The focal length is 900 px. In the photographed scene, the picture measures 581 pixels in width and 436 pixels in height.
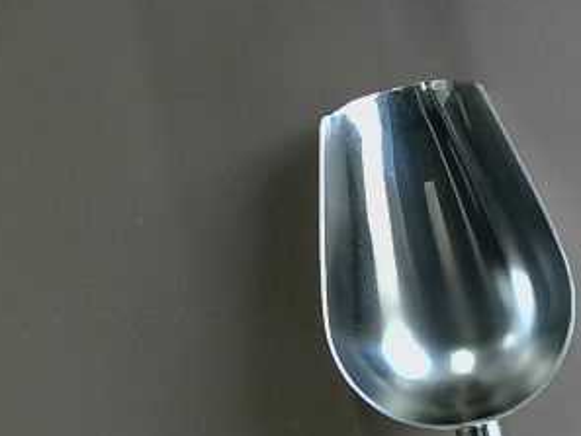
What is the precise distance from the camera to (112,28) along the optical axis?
420 millimetres

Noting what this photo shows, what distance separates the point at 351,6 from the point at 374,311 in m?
0.14

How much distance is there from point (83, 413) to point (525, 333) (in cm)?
19.5

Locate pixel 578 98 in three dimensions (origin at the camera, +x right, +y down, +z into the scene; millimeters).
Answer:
(124, -52, 378)

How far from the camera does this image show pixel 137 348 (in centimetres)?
40.7

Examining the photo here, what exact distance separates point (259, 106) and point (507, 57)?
0.364 feet

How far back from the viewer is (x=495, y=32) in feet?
1.27

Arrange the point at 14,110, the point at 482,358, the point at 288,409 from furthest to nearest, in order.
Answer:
the point at 14,110 > the point at 288,409 > the point at 482,358

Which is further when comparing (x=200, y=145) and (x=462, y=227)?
(x=200, y=145)

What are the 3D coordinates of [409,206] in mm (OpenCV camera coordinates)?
(49, -5, 370)

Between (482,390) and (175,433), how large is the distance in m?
0.14

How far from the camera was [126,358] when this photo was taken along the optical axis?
40.8cm

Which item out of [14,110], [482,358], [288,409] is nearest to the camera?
[482,358]

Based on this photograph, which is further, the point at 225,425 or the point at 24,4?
the point at 24,4

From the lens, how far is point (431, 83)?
15.01 inches

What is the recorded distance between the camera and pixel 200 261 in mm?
405

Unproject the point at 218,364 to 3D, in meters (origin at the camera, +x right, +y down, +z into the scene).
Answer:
(-0.031, 0.064, 0.400)

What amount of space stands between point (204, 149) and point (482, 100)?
124mm

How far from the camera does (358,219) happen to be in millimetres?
369

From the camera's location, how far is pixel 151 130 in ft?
1.35

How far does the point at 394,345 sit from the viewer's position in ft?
1.18

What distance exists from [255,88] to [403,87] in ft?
0.22

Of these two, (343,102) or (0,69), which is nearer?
(343,102)
